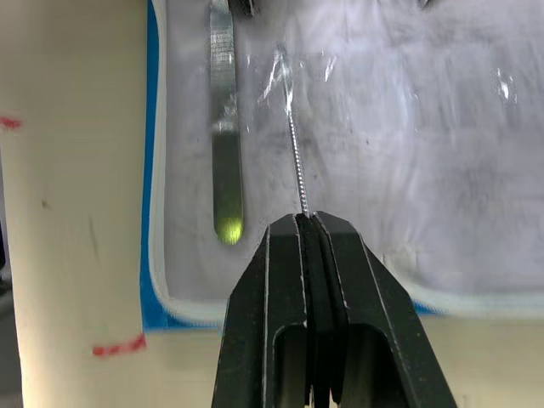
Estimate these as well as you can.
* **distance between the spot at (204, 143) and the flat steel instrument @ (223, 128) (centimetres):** 0.9
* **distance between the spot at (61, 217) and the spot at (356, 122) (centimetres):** 12.2
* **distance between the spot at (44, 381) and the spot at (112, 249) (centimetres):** 5.4
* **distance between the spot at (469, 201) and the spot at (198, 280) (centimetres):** 11.0
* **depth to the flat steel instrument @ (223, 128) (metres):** 0.124
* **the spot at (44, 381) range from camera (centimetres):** 12.4
